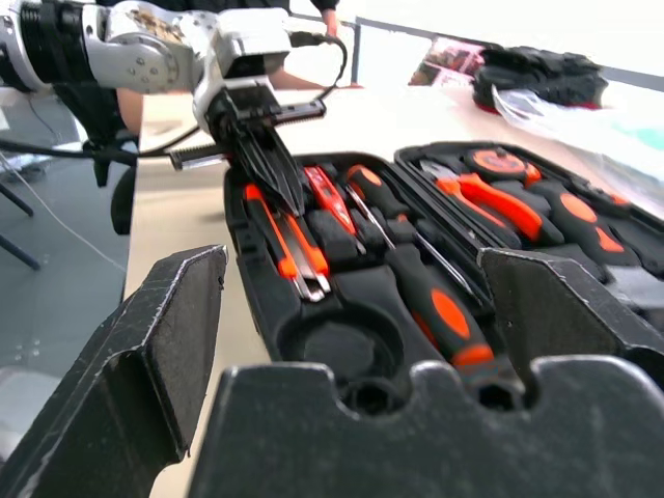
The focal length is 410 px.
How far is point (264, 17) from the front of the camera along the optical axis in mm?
270

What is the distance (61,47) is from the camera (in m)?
0.31

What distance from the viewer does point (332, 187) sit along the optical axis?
331 millimetres

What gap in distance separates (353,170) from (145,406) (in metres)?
0.31

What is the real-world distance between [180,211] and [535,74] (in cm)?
54.4

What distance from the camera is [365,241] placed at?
0.27m

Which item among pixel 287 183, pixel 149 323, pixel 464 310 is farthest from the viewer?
pixel 287 183

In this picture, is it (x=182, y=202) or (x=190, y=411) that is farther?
(x=182, y=202)

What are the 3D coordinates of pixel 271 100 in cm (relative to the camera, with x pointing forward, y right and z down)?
(30.3, -4.1, -10.8)

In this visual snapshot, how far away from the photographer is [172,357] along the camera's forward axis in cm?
6.6

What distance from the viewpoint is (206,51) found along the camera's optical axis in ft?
1.01

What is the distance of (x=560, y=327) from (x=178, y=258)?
0.236 feet

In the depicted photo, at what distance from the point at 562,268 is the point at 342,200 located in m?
0.25

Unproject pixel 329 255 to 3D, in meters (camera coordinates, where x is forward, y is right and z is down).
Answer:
(0.257, 0.001, 0.006)

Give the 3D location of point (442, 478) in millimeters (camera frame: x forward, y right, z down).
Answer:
(39, 11, 22)

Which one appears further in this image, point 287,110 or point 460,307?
point 287,110

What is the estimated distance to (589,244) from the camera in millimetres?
268

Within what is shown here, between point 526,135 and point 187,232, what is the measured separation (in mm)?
451

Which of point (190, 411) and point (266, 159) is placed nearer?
point (190, 411)

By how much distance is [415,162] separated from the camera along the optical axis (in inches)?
15.51

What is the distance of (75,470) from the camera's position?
0.170 ft

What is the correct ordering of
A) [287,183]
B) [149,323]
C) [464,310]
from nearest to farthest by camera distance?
[149,323] < [464,310] < [287,183]

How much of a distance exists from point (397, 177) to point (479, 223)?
3.43 inches
